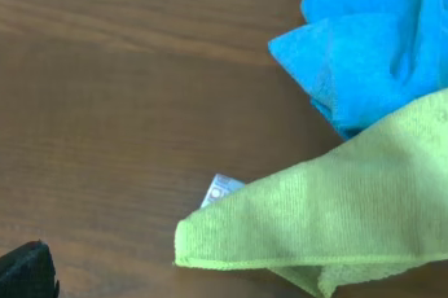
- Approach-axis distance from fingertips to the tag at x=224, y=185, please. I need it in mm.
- about 163 millimetres
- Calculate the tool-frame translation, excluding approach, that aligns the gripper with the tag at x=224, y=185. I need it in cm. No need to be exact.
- left by 2 centimetres, then down by 9 centimetres
